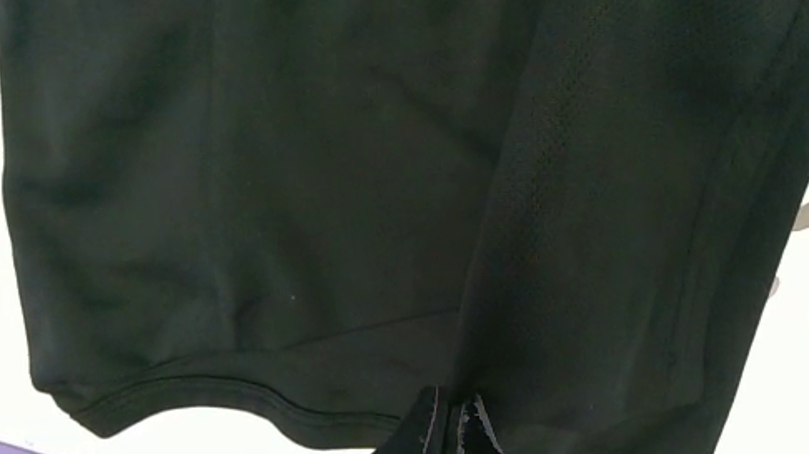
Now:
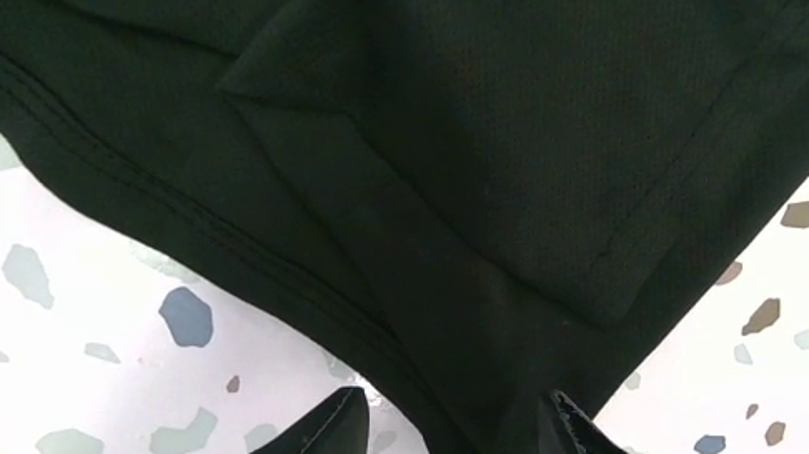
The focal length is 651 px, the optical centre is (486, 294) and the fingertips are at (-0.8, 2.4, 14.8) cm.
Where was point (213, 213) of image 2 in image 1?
[385, 415]
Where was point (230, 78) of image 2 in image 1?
[349, 345]
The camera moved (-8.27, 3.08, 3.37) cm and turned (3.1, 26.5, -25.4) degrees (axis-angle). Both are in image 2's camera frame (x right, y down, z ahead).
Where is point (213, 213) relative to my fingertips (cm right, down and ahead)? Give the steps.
In image 1: (385, 415)
Lens distortion: small
With the camera's turn undone = (385, 415) rotated by (-3.1, -26.5, 25.4) degrees = (-35, 337)
Shift in x = -35 - 213 = -248 px
Pixels from centre = -35 - 486 = -521 px
Depth = (focal length * move right - pixels from centre * move ahead) / shift = (651 * (-8.27) - (-521) * 3.37) / (-248) = (-5383.77 - (-1755.77)) / (-248) = -3628 / (-248) = 14.6 cm
Right of the camera = (x - centre x) * depth / focal length = (213 - 486) * 14.6 / 651 = -6.1 cm
Down from the camera = (y - centre y) * depth / focal length = (213 - 294) * 14.6 / 651 = -1.8 cm
Offset = (right, down, depth) - fingertips = (-6.1, -1.8, 14.6) - (-0.8, 2.4, 14.8) = (-5.3, -4.2, -0.2) cm
Between the fingers? no
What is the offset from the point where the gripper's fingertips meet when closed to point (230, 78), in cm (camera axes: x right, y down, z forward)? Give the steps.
In image 1: (349, 345)
Lens distortion: small
With the camera's turn undone = (349, 345) rotated by (-3.1, -26.5, 25.4) degrees = (-40, 239)
Shift in x = -40 - 230 = -270 px
Pixels from centre = -40 - 486 = -526 px
Depth = (focal length * move right - pixels from centre * move ahead) / shift = (651 * (-8.27) - (-526) * 3.37) / (-270) = (-5383.77 - (-1772.62)) / (-270) = -3611.15 / (-270) = 13.4 cm
Right of the camera = (x - centre x) * depth / focal length = (230 - 486) * 13.4 / 651 = -5.3 cm
Down from the camera = (y - centre y) * depth / focal length = (78 - 294) * 13.4 / 651 = -4.4 cm
Offset = (right, down, depth) - fingertips = (-5.3, -4.4, 13.4) - (-0.8, 2.4, 14.8) = (-4.5, -6.8, -1.4) cm
Between the fingers? no
